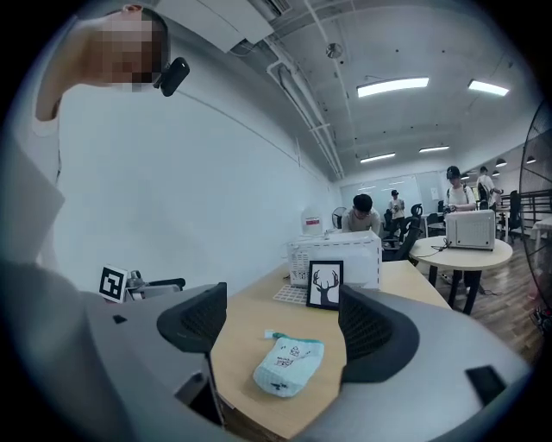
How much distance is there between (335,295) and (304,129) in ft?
12.146

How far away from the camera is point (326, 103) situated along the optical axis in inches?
91.50

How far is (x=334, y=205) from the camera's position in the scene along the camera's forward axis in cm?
492.8

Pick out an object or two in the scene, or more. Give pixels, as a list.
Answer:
- pouch (289, 363)

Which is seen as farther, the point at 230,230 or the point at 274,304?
the point at 230,230

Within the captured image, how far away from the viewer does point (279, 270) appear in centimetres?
101.5

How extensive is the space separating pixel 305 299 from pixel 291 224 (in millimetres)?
1201

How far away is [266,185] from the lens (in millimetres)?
1362

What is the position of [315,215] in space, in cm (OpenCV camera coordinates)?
(56.0, -8.2, 191.8)

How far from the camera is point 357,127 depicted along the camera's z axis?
10.435 ft

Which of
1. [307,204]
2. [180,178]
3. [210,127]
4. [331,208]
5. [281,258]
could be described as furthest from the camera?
[331,208]

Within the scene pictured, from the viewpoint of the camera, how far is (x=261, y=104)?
1.474 metres

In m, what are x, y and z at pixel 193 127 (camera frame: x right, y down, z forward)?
(-0.589, -0.653, 0.700)

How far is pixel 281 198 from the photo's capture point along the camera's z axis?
158.6 cm

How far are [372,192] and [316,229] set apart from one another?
4.272 m

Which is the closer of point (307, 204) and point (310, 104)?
point (310, 104)

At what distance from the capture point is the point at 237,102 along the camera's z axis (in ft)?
3.533

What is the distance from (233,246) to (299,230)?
46.98 inches
